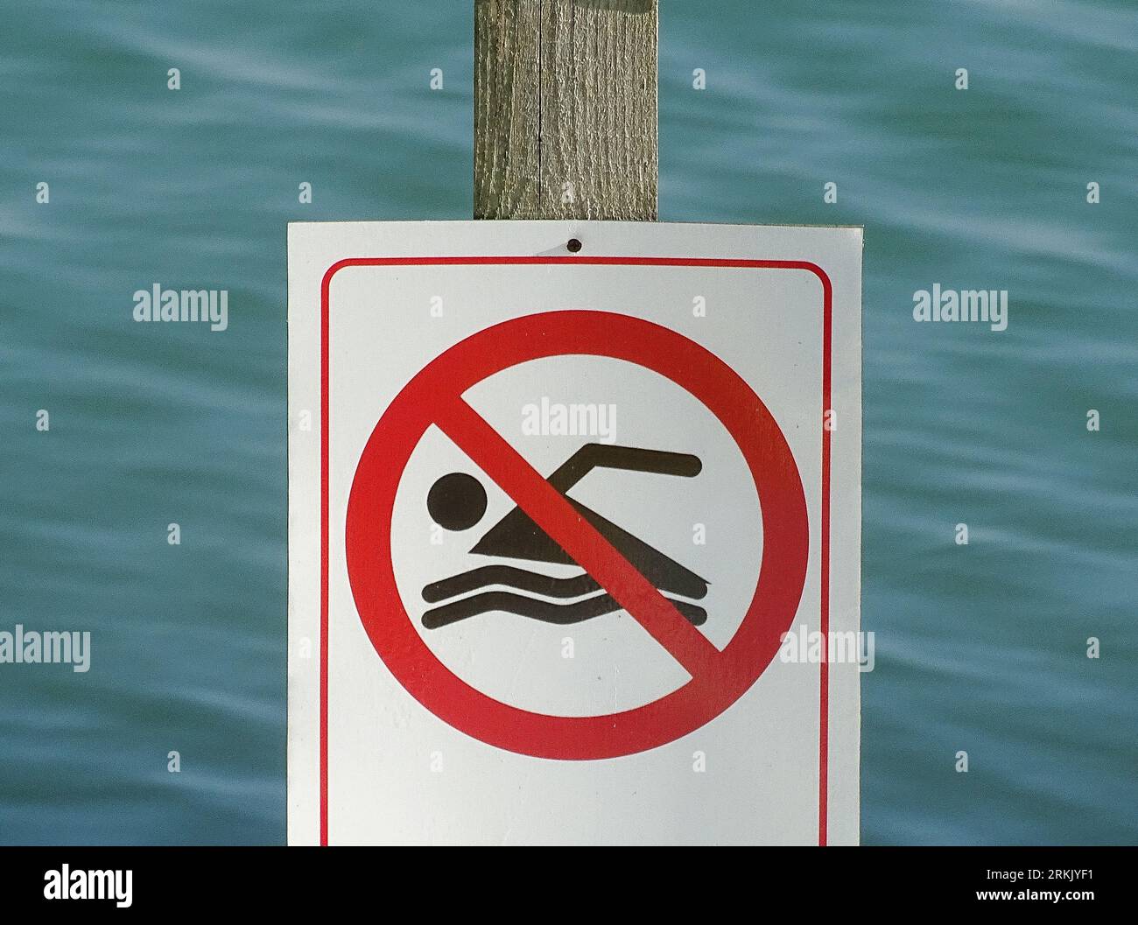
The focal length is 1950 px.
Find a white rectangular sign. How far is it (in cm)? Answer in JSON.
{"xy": [575, 531], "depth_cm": 102.8}
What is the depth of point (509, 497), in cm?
103.1
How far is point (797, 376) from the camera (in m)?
1.049
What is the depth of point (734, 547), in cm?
104.4
